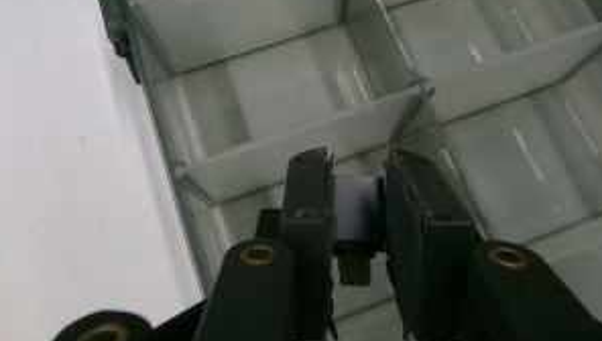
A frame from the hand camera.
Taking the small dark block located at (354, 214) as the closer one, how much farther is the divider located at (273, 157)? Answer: 2.8 centimeters
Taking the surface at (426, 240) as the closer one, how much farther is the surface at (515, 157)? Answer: 7.7 centimeters
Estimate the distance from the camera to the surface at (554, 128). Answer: 14.7 centimeters
